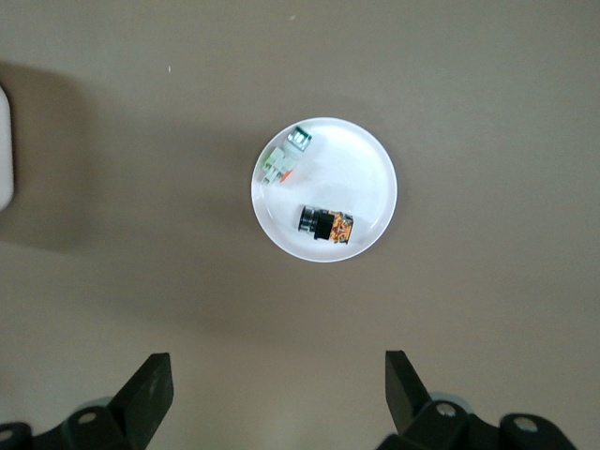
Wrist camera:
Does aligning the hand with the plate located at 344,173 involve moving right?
yes
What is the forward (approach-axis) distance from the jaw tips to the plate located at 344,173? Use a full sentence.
In the pointing direction, the distance still to close between the jaws and the plate located at 344,173 is 315 mm.
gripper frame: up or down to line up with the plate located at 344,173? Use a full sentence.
To aim directly at the plate located at 344,173, the end effector must shift, in its own frame, up.
